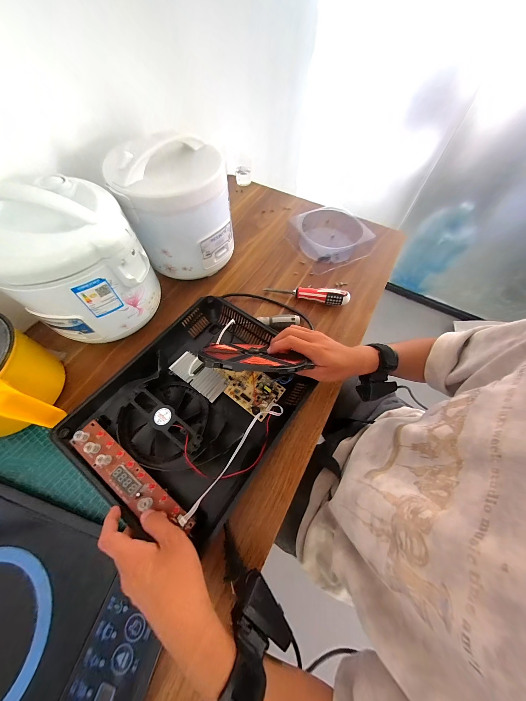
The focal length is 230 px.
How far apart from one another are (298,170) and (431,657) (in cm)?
154.5

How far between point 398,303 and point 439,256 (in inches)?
12.90

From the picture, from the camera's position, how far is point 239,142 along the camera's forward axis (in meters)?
0.88

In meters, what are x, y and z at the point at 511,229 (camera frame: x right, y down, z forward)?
(1.137, -0.556, 1.051)

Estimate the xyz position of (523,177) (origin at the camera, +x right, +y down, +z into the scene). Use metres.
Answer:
(1.021, -0.678, 0.900)

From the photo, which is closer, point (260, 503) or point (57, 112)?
point (260, 503)

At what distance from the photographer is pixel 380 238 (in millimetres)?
625

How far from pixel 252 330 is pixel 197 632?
0.38 metres

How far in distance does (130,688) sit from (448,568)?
352mm

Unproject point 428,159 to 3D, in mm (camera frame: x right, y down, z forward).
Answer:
(1296, -1503, 1805)

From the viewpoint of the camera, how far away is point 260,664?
0.689 feet

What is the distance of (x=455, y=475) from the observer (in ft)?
0.73

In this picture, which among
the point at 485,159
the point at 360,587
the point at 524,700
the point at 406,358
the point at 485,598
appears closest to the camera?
the point at 524,700

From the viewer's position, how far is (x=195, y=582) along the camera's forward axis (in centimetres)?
22.5

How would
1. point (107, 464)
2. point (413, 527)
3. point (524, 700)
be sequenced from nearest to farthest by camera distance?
point (524, 700) → point (413, 527) → point (107, 464)

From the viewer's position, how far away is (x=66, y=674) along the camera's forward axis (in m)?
0.25

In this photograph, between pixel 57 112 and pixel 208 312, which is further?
pixel 57 112

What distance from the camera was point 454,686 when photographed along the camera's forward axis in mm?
159

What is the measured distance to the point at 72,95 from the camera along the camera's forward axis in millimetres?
535

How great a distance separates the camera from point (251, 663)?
8.13 inches

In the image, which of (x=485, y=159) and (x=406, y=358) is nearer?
(x=406, y=358)

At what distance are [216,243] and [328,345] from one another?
0.31 metres

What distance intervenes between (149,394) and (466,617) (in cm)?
40.1
